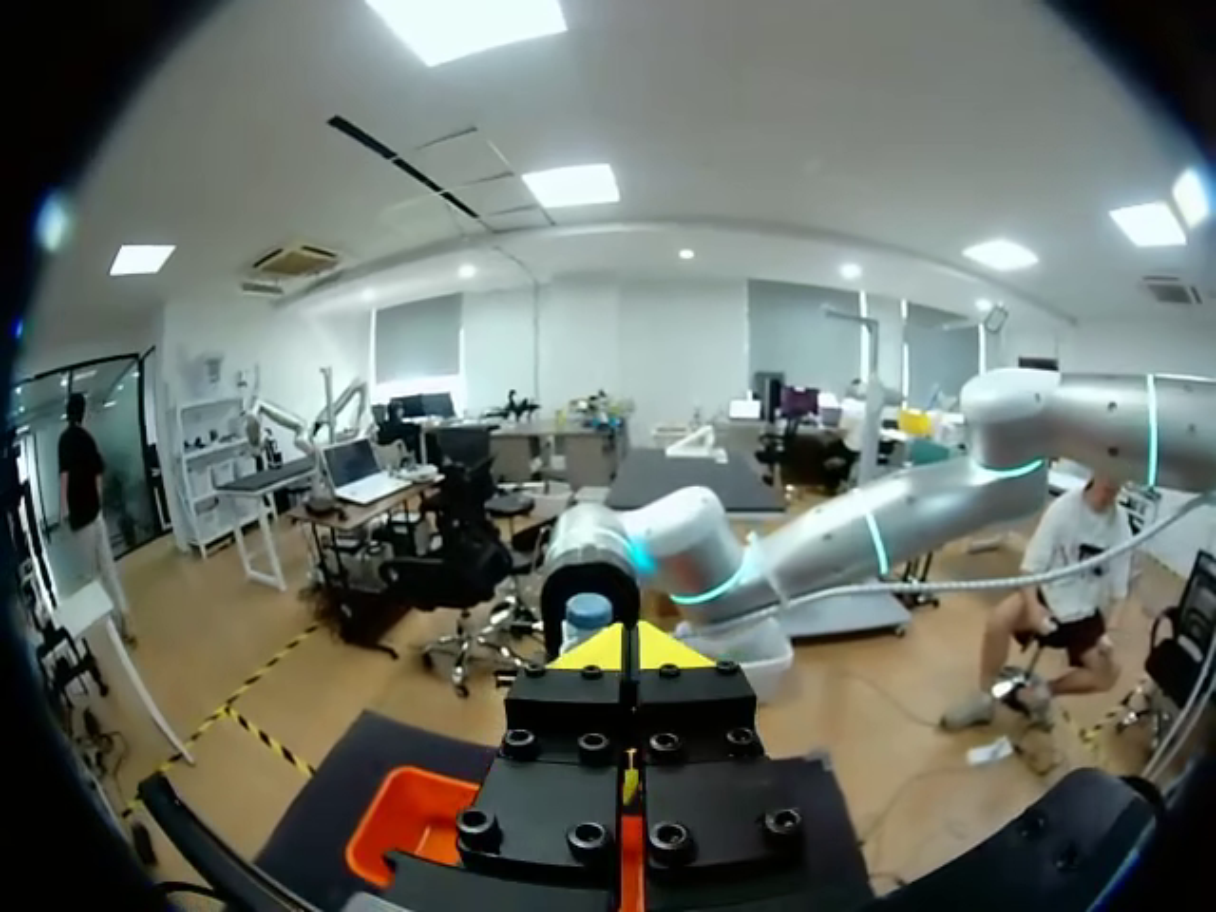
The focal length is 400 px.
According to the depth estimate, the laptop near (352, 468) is 173.8cm from the camera.
